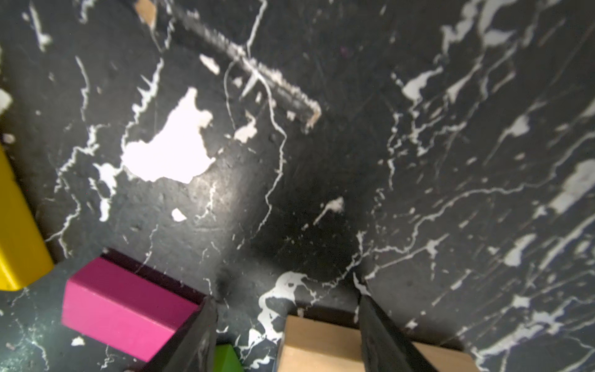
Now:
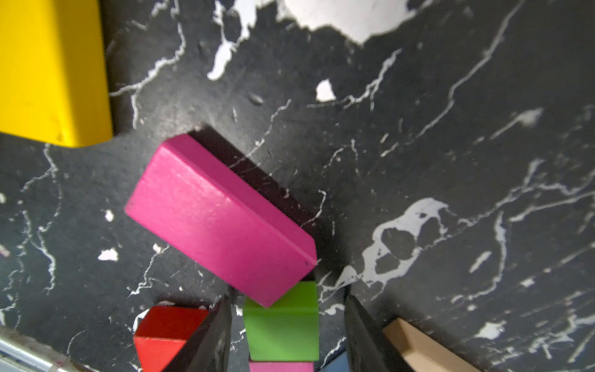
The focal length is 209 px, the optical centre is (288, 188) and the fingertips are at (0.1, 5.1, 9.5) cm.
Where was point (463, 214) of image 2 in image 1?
[323, 280]
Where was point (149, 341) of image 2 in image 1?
out of view
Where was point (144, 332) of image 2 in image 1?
out of view
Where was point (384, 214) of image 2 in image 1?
[260, 288]
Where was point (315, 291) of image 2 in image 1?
[234, 351]
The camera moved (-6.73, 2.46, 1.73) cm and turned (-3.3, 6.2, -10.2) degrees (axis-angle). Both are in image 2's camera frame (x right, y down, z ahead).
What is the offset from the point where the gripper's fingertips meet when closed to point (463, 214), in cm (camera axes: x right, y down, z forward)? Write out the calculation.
In image 1: (323, 280)
Lens distortion: small
Corrected for the turn = (323, 280) rotated by (3.3, -6.2, 10.2) degrees = (284, 268)
Shift in x = 284 - 463 = -179 px
Pixels from centre = 284 - 288 = -4 px
Depth = (focal length · move right - pixels from centre · move ahead) / shift = (209 · (-6.73) - (-4) · 1.73) / (-179) = (-1406.57 - (-6.92)) / (-179) = -1399.65 / (-179) = 7.8 cm
Right of the camera = (x - centre x) · depth / focal length = (463 - 288) · 7.8 / 209 = 6.5 cm
Down from the camera = (y - centre y) · depth / focal length = (214 - 188) · 7.8 / 209 = 1.0 cm
From the fingertips = (right, down, depth) - fingertips = (6.5, 1.0, 7.8) - (0.1, 5.1, 9.5) = (6.4, -4.1, -1.7) cm
If I closed now, would that point be between the fingertips? no
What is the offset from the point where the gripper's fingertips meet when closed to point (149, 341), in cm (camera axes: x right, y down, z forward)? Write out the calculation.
In image 1: out of view, so can't triangulate
Depth ≈ 8.9 cm
Right of the camera ≈ -6.0 cm
Down from the camera ≈ 6.1 cm
From the fingertips = (right, down, depth) - fingertips = (-6.0, 6.1, 8.9) - (0.1, 5.1, 9.5) = (-6.1, 1.0, -0.6) cm
If I closed now, would that point be between the fingertips? no
